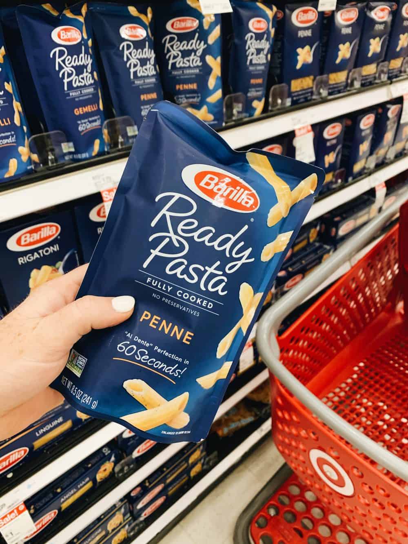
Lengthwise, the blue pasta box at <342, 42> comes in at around 19.1 cm.
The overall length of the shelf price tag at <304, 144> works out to 7.1 cm.
